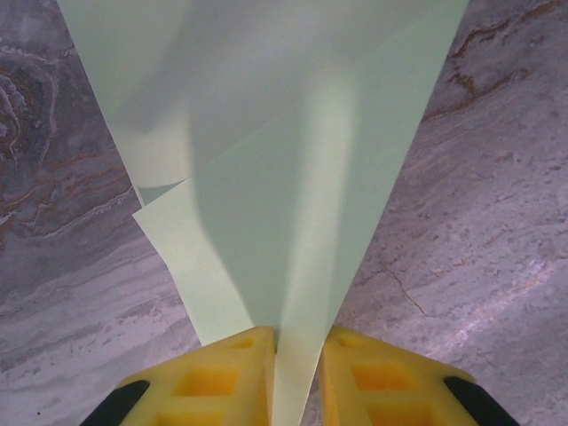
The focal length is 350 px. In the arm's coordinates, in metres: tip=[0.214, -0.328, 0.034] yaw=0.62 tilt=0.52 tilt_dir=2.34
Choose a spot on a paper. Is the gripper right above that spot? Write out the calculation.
Paper: pixel (263, 130)
Going straight down, the gripper lands at: (296, 332)
Gap right in the image ≈ -0.010 m
Gap up in the image ≈ 0.063 m
Image right, in the arm's axes = (cos(yaw), sin(yaw)) = (cos(0.62), sin(0.62)) = (0.814, 0.581)
Image up, in the arm's axes = (-sin(yaw), cos(yaw)) = (-0.581, 0.814)
Move = gap right × image right + gap up × image up = -0.010 × (0.814, 0.581) + 0.063 × (-0.581, 0.814) = (-0.045, 0.045) m
Goal = tip + move = (0.214, -0.328) + (-0.045, 0.045) = (0.169, -0.283) m
Length of the move = √((-0.045)² + 0.045²) = 0.064 m
Lined up (within 0.02 m)? 0.064 ≥ 0.02, so no
